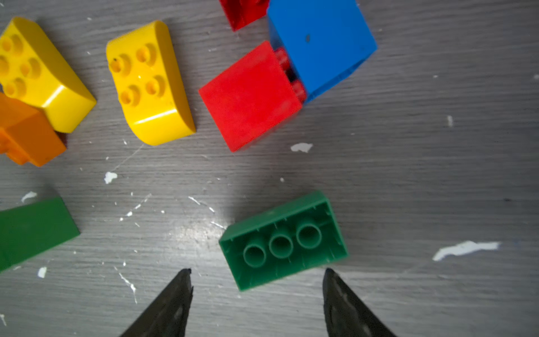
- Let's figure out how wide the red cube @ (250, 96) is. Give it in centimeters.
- Side to side, the width of the red cube @ (250, 96) is about 3.7 centimeters.
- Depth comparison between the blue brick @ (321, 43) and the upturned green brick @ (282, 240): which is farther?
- Of the two, the blue brick @ (321, 43) and the upturned green brick @ (282, 240), the farther is the upturned green brick.
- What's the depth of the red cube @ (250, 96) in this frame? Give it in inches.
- The estimated depth of the red cube @ (250, 96) from the camera is 3.4 inches.
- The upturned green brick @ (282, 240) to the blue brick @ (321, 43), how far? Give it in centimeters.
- As the crow flies, the upturned green brick @ (282, 240) to the blue brick @ (321, 43) is 9.3 centimeters.
